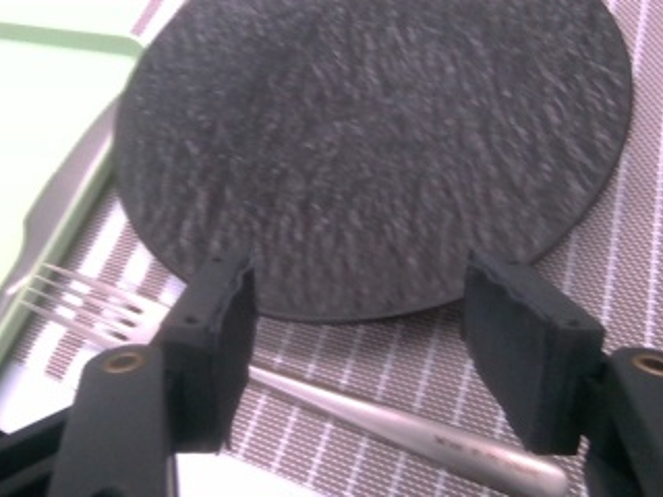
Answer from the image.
As for the surface at <295, 27> and the surface at <454, 162>, the farther away is the surface at <295, 27>.
The direct distance between the surface at <661, 282> and the surface at <529, 179> works out to 5.7 centimetres.
The camera's distance to the surface at <529, 179> comes out to 15.9 centimetres.
In camera coordinates, the surface at <17, 404> has a depth of 17.4 centimetres.
The surface at <523, 326> lies at roughly 8.0 centimetres from the camera.
